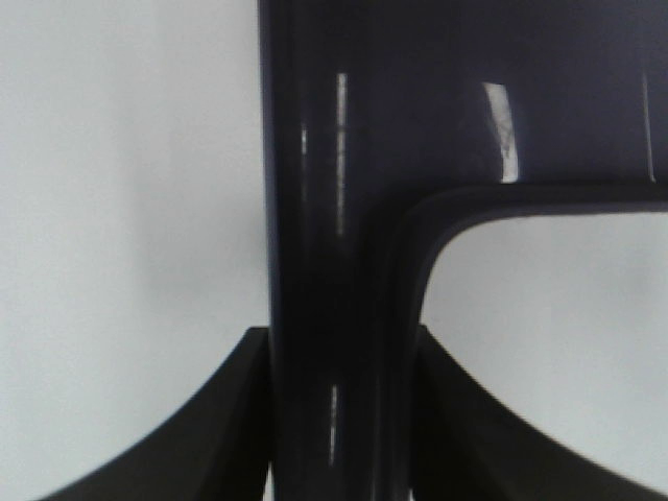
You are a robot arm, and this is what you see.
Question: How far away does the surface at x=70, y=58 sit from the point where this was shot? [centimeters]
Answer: 16.6 centimeters

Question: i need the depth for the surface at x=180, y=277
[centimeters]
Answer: 18.4 centimeters

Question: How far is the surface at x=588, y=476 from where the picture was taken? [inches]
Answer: 2.5 inches

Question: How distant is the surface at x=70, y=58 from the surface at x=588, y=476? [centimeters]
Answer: 17.6 centimeters

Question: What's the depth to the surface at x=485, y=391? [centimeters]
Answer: 8.8 centimeters

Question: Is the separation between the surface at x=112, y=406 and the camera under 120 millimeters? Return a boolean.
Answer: False

